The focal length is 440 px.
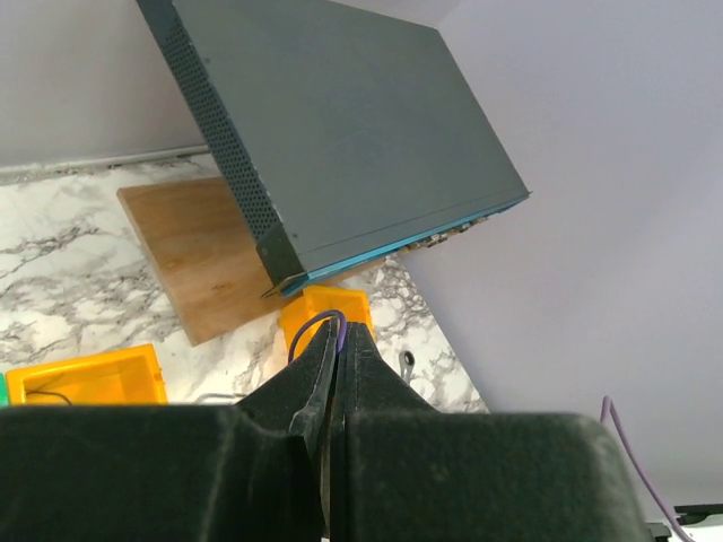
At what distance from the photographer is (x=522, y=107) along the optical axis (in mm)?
735

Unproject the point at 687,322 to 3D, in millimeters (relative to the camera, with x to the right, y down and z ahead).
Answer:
(522, 74, 708)

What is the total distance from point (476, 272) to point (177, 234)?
1.841 ft

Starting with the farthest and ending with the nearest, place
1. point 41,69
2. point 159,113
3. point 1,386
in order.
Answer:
1. point 159,113
2. point 41,69
3. point 1,386

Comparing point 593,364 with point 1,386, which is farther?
point 593,364

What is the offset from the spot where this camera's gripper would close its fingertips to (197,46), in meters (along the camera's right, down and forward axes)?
(-0.123, -0.196, 0.189)

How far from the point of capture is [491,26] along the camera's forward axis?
0.717 metres

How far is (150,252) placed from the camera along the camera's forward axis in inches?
21.75

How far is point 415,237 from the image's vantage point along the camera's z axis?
42.2 centimetres

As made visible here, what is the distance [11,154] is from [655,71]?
826mm

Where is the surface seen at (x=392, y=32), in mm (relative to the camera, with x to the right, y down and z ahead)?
(36, -311, 560)

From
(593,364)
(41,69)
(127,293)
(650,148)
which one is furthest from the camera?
(593,364)

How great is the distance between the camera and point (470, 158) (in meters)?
0.563

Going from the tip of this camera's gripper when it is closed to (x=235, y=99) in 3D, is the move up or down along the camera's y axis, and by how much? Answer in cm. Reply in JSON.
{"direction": "up", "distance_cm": 15.6}

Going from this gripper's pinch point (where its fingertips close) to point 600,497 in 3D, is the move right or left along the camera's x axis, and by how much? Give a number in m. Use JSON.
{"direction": "right", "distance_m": 0.022}

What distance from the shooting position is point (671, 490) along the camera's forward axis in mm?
817

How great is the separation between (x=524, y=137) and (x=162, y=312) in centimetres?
62.7

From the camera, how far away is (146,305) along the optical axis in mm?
534

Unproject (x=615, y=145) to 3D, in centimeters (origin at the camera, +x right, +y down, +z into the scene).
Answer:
(38.9, -20.4, 68.0)

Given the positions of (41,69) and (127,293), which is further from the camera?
(127,293)

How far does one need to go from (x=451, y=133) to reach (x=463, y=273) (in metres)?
0.398

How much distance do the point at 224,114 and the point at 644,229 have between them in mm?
663

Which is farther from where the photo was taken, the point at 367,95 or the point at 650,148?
the point at 650,148

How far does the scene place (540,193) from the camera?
76.6 cm

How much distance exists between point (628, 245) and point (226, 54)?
0.666 m

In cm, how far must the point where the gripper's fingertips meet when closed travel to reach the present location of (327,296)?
50.4

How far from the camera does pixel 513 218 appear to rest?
2.647 ft
